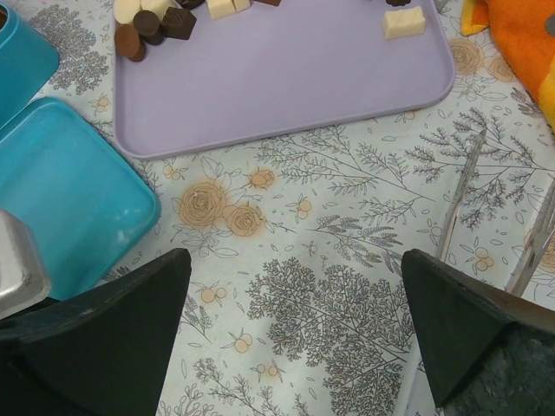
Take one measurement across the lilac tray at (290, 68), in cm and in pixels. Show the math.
Physical size ~ 31.2 cm
Edges: (115, 94), (442, 31)
Apparent size = sqrt((442 - 115)**2 + (94 - 31)**2) = 333 px
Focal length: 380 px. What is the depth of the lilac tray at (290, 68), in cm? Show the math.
Depth = focal length * physical size / apparent size = 380 * 31.2 / 333 = 35.6 cm
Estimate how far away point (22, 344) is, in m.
0.060
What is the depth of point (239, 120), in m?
0.338
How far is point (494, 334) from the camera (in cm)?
8.1
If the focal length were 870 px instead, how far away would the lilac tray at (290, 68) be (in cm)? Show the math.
Depth = focal length * physical size / apparent size = 870 * 31.2 / 333 = 81.5 cm
